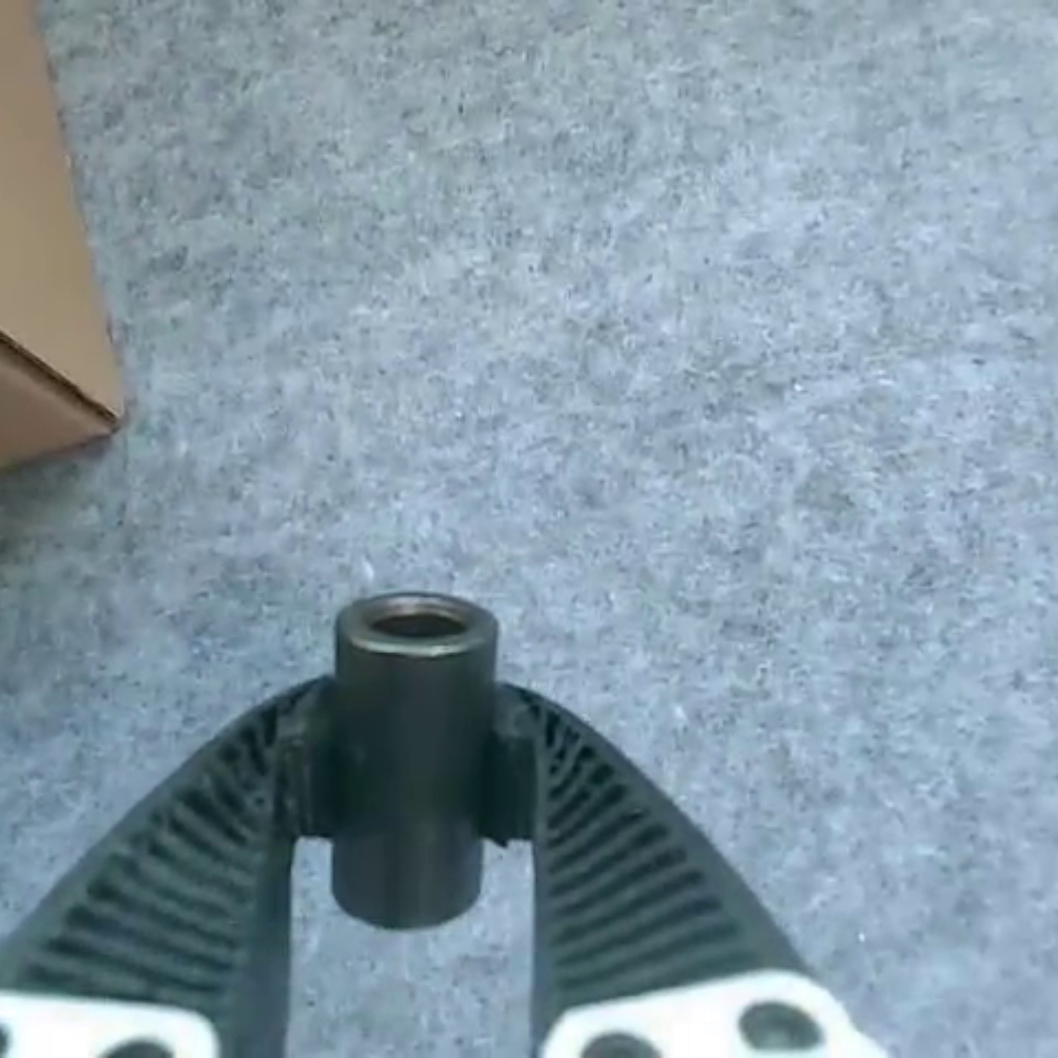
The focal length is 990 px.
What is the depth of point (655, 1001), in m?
0.077
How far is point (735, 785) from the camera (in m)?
0.174
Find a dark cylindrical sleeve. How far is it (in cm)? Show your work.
Location: (413, 761)
Edges: (397, 926), (420, 594)
Apparent span = √((420 − 397)² + (926 − 594)²) = 333 px
Real span ≈ 4.0 cm
Distance from the camera = focal length × real span / apparent span = 990 × 4.0 / 333 = 11.9 cm
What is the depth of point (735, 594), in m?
0.181
